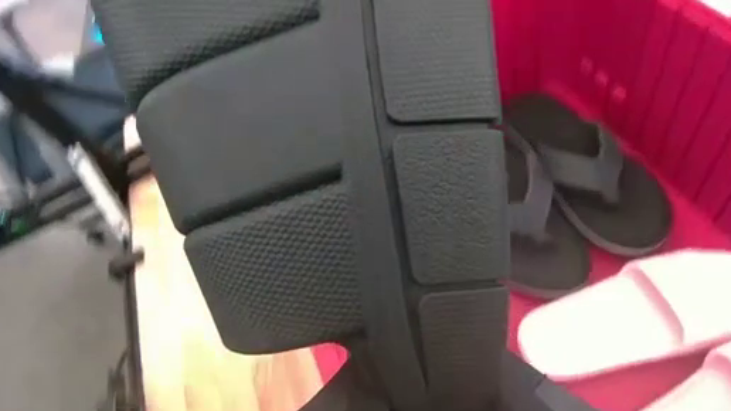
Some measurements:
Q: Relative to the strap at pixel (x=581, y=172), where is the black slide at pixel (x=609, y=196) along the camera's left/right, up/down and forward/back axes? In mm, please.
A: 30 to the right, then 27 down, then 4 back
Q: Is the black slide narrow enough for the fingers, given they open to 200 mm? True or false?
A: true
